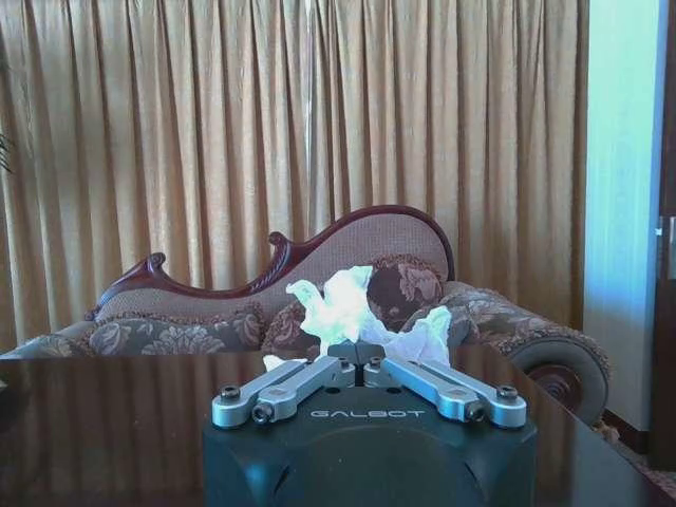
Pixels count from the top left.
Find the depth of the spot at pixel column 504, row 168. Approximately 2469mm.
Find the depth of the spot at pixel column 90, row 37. Approximately 2314mm.
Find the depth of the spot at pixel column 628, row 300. Approximately 1770mm.
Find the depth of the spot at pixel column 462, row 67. Approximately 2409mm.
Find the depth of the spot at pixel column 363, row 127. Approximately 2437mm.
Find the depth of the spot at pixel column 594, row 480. Approximately 376mm.
